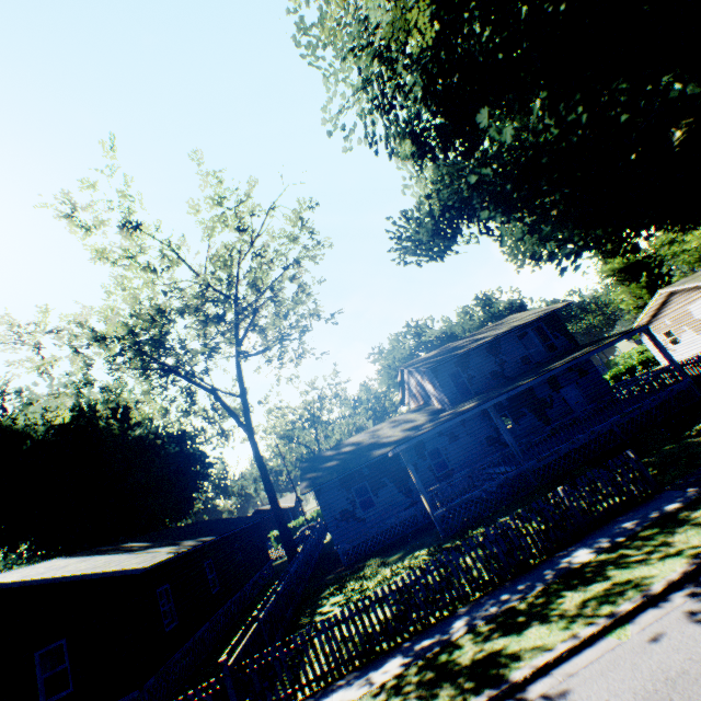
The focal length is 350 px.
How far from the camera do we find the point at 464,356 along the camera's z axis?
78.2ft

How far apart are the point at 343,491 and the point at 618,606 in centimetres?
1602

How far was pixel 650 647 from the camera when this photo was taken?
5273mm

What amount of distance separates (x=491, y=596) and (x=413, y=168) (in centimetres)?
2294

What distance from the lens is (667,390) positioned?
17781 mm

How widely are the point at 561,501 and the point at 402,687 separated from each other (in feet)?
20.6

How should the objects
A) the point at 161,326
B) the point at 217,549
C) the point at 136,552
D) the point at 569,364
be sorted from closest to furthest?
the point at 136,552
the point at 569,364
the point at 217,549
the point at 161,326

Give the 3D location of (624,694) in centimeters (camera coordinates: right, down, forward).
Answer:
(372, 467, 475)

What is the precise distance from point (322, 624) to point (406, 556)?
797 centimetres

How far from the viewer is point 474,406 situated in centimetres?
1748

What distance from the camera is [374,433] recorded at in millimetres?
25422

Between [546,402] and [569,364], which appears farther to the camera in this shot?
[546,402]

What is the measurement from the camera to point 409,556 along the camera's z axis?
1570 centimetres

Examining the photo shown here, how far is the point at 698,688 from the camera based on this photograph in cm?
438

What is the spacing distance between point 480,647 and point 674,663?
3.27 metres

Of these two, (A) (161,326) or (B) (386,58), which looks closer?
(B) (386,58)

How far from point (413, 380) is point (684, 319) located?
78.1ft

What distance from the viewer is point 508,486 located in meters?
16.4

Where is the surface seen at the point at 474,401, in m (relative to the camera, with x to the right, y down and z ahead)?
(7.02, 2.87, 19.78)

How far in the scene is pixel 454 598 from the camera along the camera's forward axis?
918 centimetres

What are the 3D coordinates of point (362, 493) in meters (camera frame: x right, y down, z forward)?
(0.69, 8.63, 21.17)

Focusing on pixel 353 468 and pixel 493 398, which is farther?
pixel 353 468

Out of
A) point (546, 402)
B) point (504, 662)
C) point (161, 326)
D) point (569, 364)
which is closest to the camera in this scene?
point (504, 662)
